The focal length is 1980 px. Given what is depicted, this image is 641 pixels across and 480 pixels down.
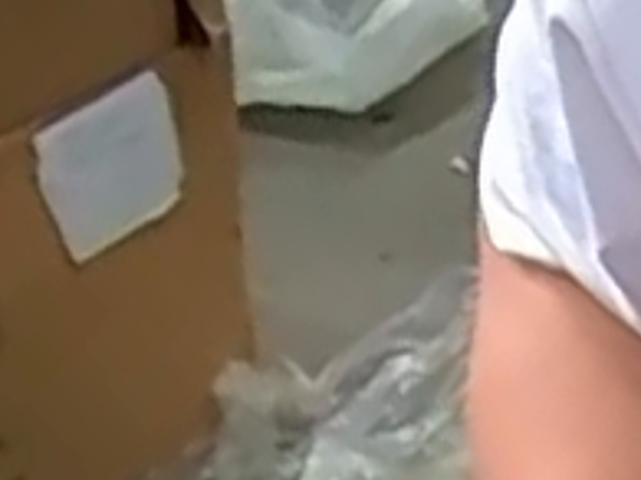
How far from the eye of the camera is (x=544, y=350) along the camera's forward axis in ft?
1.28

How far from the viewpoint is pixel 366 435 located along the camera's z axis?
1.29 metres

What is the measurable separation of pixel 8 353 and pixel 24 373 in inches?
0.81

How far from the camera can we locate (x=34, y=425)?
1.17 m

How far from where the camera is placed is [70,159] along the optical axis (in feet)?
3.78

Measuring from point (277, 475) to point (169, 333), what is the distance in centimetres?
11.8

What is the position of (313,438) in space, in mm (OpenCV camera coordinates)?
(-4, 129, 1284)

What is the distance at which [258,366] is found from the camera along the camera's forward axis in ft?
4.31

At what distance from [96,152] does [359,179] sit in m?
0.52

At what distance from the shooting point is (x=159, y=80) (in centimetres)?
119.7

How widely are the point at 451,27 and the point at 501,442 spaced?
1.43 metres

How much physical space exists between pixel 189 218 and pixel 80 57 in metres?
0.15

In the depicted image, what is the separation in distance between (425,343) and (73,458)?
30.1 centimetres

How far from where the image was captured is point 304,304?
62.36 inches

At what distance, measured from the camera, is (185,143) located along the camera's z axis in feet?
4.00

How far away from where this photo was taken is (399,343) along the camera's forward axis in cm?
140.4

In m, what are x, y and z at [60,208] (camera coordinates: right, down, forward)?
(-0.150, -0.018, 1.152)

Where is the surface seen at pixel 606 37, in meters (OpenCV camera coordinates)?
(0.041, -0.029, 0.283)
